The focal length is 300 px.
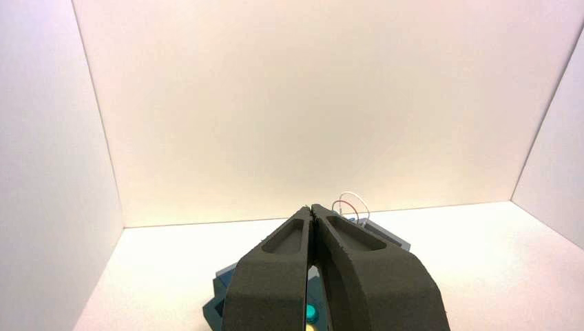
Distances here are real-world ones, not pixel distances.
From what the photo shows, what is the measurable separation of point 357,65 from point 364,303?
2.194 ft

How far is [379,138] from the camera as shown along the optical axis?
2.490 ft

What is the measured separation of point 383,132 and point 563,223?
1.798ft

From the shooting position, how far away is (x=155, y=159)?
695 millimetres

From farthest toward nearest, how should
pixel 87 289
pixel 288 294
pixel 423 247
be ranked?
1. pixel 423 247
2. pixel 87 289
3. pixel 288 294

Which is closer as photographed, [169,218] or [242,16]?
[242,16]

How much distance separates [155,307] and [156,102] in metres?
0.411

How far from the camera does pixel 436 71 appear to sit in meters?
0.704

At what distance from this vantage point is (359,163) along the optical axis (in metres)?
0.784

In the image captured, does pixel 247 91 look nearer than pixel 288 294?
No

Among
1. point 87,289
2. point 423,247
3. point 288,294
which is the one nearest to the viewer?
point 288,294

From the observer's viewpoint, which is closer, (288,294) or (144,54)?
(288,294)

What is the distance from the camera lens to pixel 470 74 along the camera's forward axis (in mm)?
722

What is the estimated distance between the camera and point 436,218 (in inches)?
32.39

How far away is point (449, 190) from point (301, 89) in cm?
54.0

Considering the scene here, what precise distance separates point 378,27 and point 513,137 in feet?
1.704

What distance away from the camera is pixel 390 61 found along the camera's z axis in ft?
2.224

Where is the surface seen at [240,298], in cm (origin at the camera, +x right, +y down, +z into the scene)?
(-1.2, 3.1, 6.9)

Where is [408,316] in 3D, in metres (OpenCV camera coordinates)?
(0.027, 0.034, 0.068)

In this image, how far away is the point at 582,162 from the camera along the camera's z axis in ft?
2.410

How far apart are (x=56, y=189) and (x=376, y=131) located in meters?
0.662

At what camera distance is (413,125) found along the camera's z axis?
0.759 metres

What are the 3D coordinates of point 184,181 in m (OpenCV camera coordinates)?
(-0.261, 0.035, 0.729)
